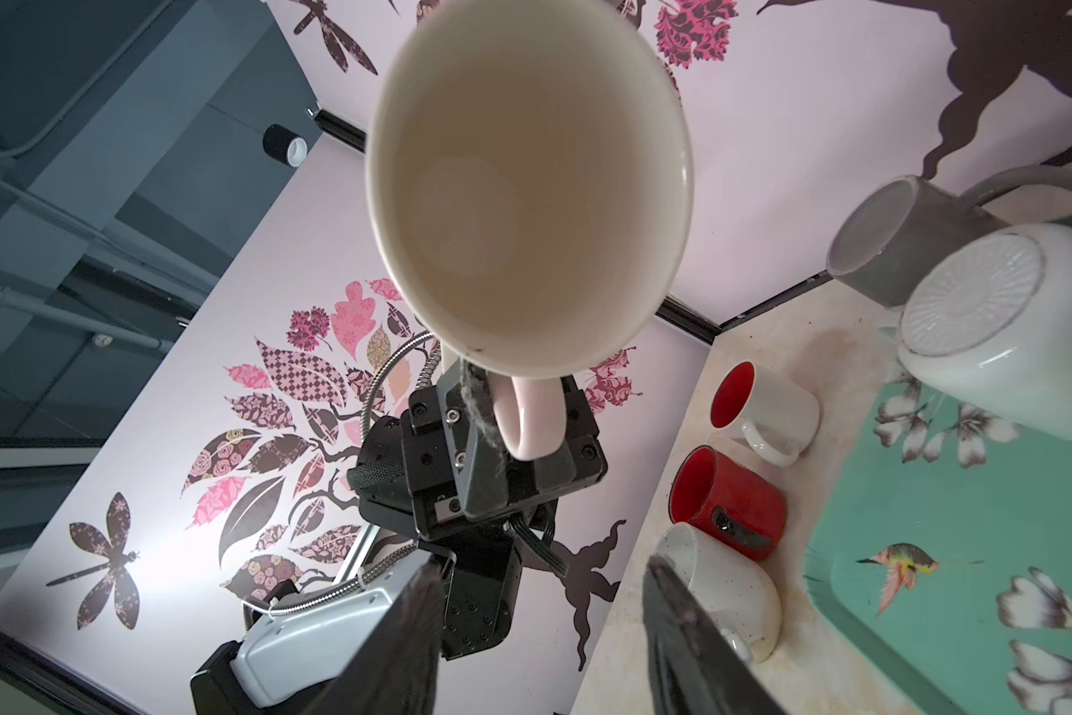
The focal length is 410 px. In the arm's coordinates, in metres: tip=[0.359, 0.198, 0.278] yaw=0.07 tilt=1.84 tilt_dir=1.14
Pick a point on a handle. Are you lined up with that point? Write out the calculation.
Handle: pixel (980, 193)
Going straight down, the gripper lands: below the picture
Offset right in the picture ≈ 0.278 m
Offset up in the picture ≈ 0.152 m
Picture right, in the arm's axes = (cos(yaw), sin(yaw)) = (cos(0.07), sin(0.07)) = (0.998, 0.070)
Picture up, in the arm's axes = (-sin(yaw), cos(yaw)) = (-0.070, 0.998)
Move = offset right * picture right + offset up * picture up = 0.278 * (0.998, 0.070) + 0.152 * (-0.070, 0.998) = (0.267, 0.171) m
New position = tip + move = (0.359, 0.198) + (0.267, 0.171) = (0.626, 0.369) m
Distance to move = sqrt(0.267^2 + 0.171^2) = 0.317 m
Lined up (within 0.02 m)? 0.317 >= 0.02, so no
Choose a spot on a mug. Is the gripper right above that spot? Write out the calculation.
Mug: pixel (765, 412)
Going straight down, the gripper lands: below the picture
Offset right in the picture ≈ 0.136 m
Offset up in the picture ≈ 0.330 m
Picture right, in the arm's axes = (cos(yaw), sin(yaw)) = (cos(0.07), sin(0.07)) = (0.998, 0.070)
Picture up, in the arm's axes = (-sin(yaw), cos(yaw)) = (-0.070, 0.998)
Move = offset right * picture right + offset up * picture up = 0.136 * (0.998, 0.070) + 0.330 * (-0.070, 0.998) = (0.113, 0.339) m
New position = tip + move = (0.359, 0.198) + (0.113, 0.339) = (0.472, 0.537) m
Distance to move = sqrt(0.113^2 + 0.339^2) = 0.357 m
Lined up (within 0.02 m)? 0.357 >= 0.02, so no
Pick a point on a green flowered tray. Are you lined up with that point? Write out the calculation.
Green flowered tray: pixel (988, 518)
Going straight down, the gripper lands: below the picture
Offset right in the picture ≈ 0.113 m
Offset up in the picture ≈ 0.164 m
Picture right, in the arm's axes = (cos(yaw), sin(yaw)) = (cos(0.07), sin(0.07)) = (0.998, 0.070)
Picture up, in the arm's axes = (-sin(yaw), cos(yaw)) = (-0.070, 0.998)
Move = offset right * picture right + offset up * picture up = 0.113 * (0.998, 0.070) + 0.164 * (-0.070, 0.998) = (0.101, 0.172) m
New position = tip + move = (0.359, 0.198) + (0.101, 0.172) = (0.460, 0.370) m
Distance to move = sqrt(0.101^2 + 0.172^2) = 0.199 m
Lined up (within 0.02 m)? 0.199 >= 0.02, so no
